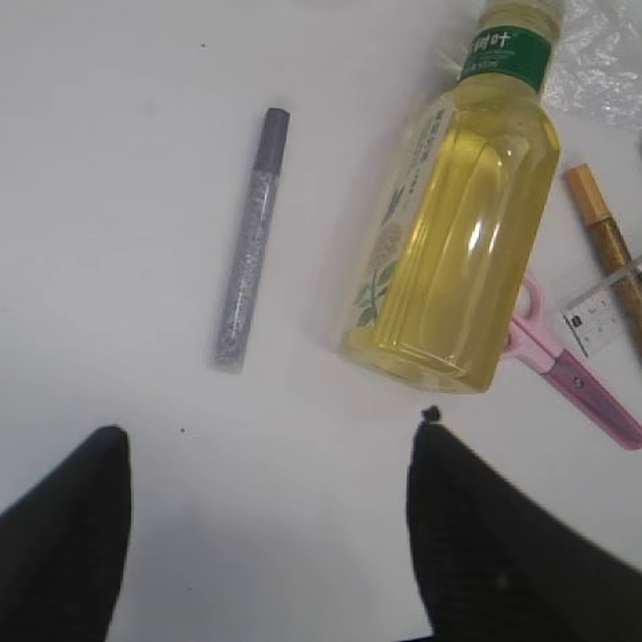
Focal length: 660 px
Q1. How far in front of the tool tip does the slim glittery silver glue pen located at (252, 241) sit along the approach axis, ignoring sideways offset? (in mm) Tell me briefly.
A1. Around 195 millimeters to go.

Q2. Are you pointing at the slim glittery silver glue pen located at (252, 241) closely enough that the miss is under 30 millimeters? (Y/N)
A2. Y

